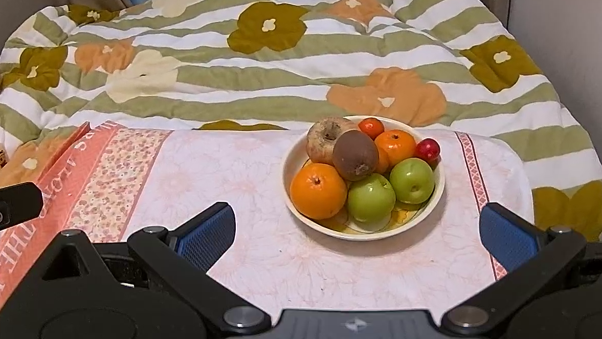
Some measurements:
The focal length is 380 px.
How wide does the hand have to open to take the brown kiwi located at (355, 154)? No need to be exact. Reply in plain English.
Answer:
The true width of the brown kiwi located at (355, 154) is 5 centimetres.
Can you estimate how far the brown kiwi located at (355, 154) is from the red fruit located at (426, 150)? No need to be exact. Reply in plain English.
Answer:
From the red fruit located at (426, 150) to the brown kiwi located at (355, 154) it is 10 centimetres.
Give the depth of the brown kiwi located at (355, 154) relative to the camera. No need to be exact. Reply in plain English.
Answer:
Measured from the camera, the brown kiwi located at (355, 154) is 40 centimetres away.
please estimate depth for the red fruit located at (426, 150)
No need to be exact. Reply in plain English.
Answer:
Looking through the camera, the red fruit located at (426, 150) is about 45 centimetres away.
